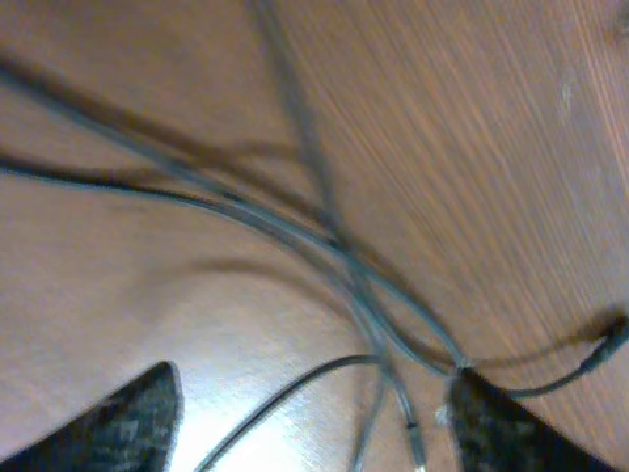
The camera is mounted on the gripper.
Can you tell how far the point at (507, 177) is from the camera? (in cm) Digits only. 19.0
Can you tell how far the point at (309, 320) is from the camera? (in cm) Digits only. 17.8
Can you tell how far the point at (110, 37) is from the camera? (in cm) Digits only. 12.9
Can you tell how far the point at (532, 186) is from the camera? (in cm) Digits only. 19.7
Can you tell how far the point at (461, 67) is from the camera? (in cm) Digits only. 16.9
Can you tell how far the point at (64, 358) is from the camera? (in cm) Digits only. 15.0
